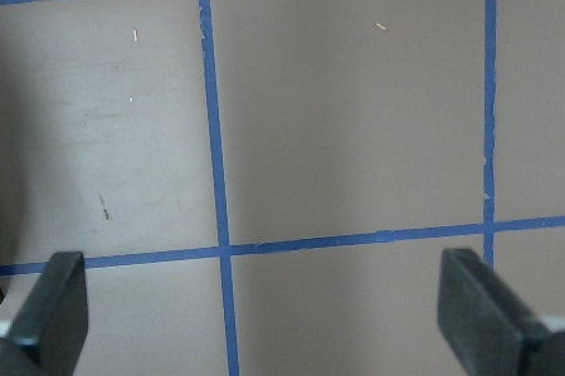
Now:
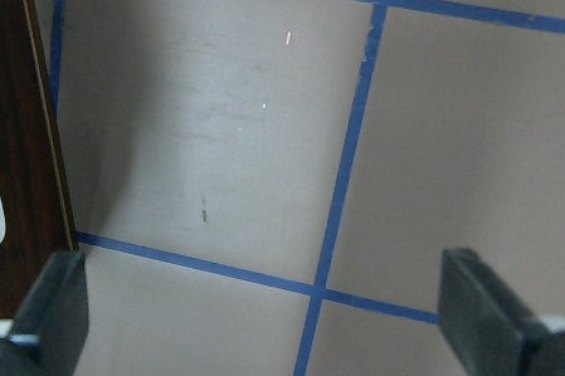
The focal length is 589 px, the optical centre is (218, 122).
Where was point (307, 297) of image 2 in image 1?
[217, 259]
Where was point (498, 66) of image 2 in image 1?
[311, 14]
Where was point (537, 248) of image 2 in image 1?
[391, 157]
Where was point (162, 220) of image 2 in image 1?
[70, 230]
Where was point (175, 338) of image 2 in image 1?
[113, 339]
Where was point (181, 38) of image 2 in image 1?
[42, 60]
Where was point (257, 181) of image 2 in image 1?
[144, 169]
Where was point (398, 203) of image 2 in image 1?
[268, 152]
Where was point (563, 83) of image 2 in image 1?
[364, 15]
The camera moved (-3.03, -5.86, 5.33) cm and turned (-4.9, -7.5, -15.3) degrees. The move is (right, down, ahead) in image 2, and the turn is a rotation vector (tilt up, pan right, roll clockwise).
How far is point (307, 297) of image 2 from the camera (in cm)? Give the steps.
Match in image 1: (217, 259)
Lens distortion: small
Without the rotation = (217, 259) rotated by (4.9, 7.5, 15.3) degrees = (264, 213)
Parallax in y = 213 - 297 = -84 px
Pixels from centre = 213 - 122 = 91 px
Depth = (focal length · move down - pixels from centre · move ahead) / parallax = (589 · (-5.86) - 91 · 5.33) / (-84) = (-3451.54 - 485.03) / (-84) = -3936.57 / (-84) = 46.9 cm
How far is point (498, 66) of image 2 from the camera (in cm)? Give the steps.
Match in image 1: (311, 14)
Lens distortion: small
Without the rotation = (311, 14) rotated by (4.9, 7.5, 15.3) degrees = (428, -2)
Parallax in x = 428 - 498 = -70 px
Pixels from centre = 428 - 218 = 210 px
Depth = (focal length · move right - pixels from centre · move ahead) / parallax = (589 · (-3.03) - 210 · 5.33) / (-70) = (-1784.67 - 1119.3) / (-70) = -2903.97 / (-70) = 41.5 cm
